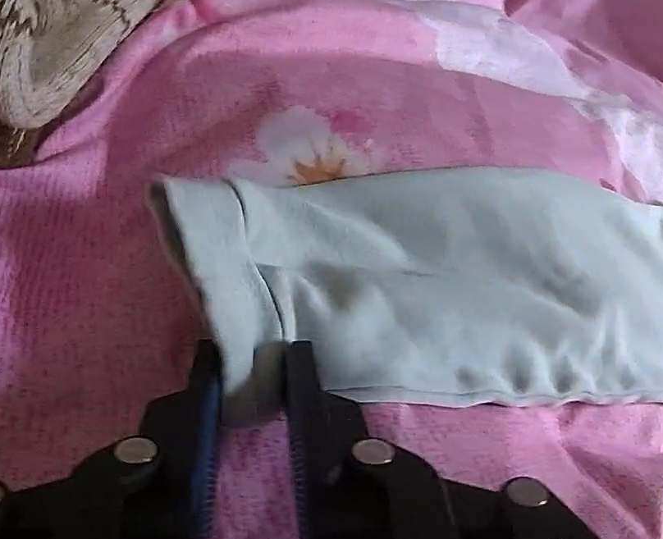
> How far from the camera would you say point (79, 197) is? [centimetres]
16.7 cm.
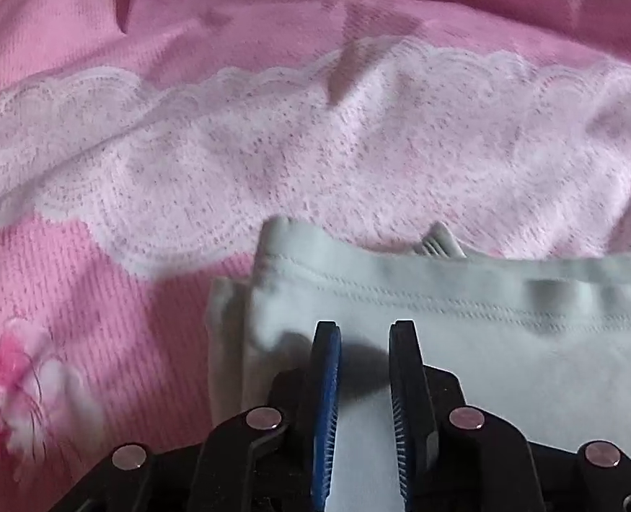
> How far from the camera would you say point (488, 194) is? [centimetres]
19.2 cm.
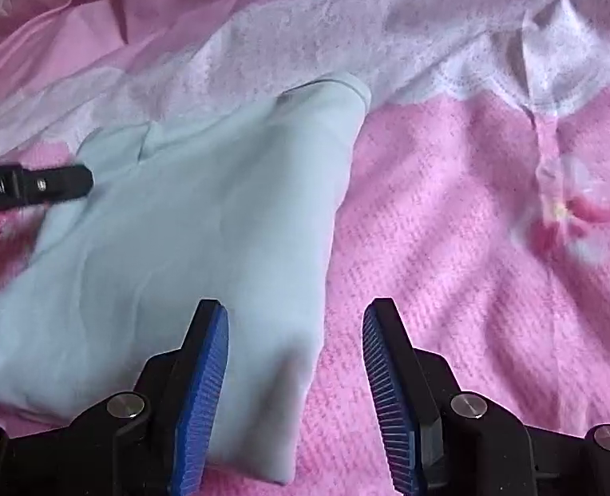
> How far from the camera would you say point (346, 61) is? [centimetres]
29.6 cm.
